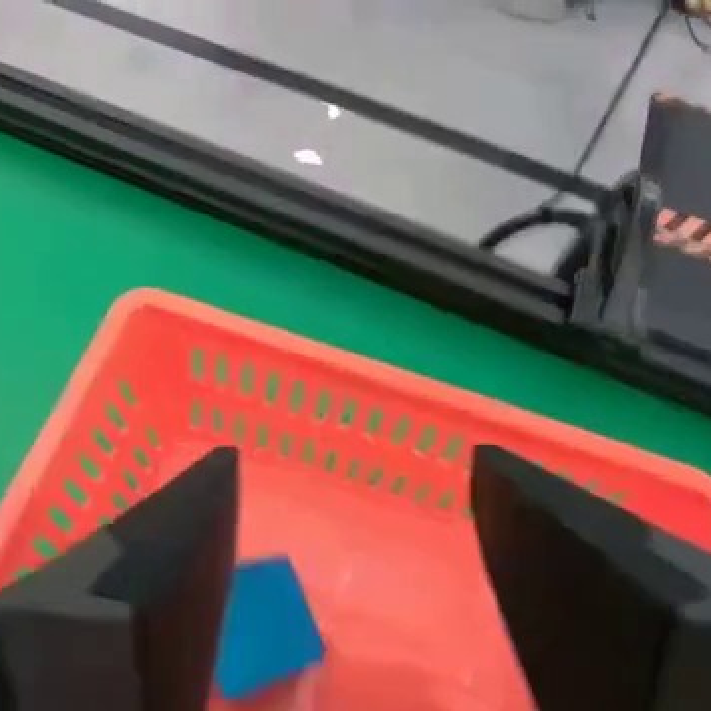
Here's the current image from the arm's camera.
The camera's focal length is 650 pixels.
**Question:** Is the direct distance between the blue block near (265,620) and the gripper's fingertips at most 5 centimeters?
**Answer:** no

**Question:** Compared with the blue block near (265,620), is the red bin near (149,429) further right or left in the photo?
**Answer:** left

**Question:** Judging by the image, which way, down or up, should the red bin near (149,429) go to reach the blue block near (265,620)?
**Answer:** down

